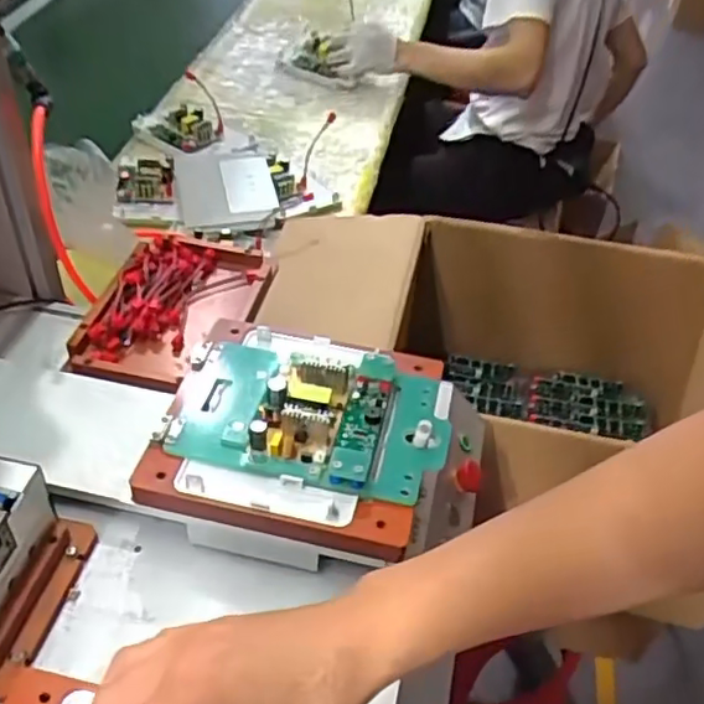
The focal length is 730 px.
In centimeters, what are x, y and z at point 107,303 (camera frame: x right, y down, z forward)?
(-23.9, -4.1, 72.4)

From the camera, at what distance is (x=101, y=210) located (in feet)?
2.997

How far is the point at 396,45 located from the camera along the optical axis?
5.041 feet

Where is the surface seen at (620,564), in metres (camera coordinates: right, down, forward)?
(0.131, 0.106, 0.351)

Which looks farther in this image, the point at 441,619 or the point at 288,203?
the point at 288,203

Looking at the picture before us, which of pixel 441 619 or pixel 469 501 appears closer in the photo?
pixel 441 619

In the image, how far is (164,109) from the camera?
133.5 cm

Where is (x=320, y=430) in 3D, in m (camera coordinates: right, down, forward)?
(-0.024, 0.061, 0.534)

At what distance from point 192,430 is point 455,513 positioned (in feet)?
0.779

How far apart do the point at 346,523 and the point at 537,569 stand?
176mm

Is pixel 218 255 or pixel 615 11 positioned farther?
pixel 615 11

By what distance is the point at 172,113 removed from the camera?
1329 millimetres

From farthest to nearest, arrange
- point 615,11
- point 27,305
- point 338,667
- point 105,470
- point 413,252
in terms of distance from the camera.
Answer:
point 615,11 → point 413,252 → point 27,305 → point 105,470 → point 338,667

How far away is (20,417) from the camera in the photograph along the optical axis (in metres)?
0.593

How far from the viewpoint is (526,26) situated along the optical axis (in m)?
1.532

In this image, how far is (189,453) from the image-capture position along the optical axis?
1.722 ft

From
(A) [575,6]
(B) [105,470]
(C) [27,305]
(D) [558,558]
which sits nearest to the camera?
(D) [558,558]

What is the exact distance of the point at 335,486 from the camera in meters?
0.509

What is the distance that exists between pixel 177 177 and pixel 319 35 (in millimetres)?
603

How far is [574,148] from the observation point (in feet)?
5.645

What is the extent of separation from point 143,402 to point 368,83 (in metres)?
1.090

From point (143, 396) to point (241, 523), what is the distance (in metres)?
0.185

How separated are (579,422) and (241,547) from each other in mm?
704
